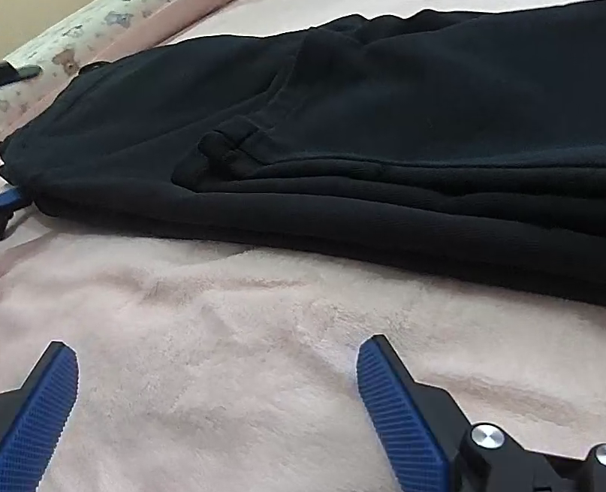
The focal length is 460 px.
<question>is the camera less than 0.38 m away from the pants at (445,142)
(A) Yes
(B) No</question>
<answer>A</answer>
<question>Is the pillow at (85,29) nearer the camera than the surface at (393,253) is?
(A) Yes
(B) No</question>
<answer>B</answer>
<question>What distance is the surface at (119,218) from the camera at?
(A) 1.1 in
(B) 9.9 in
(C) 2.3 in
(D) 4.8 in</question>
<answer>B</answer>
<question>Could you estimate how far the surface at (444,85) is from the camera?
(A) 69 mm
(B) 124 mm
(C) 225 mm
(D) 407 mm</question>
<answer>C</answer>
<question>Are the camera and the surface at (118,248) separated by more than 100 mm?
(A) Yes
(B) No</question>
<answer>A</answer>
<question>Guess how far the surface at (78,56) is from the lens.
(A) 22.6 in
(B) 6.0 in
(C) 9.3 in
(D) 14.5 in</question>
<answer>A</answer>
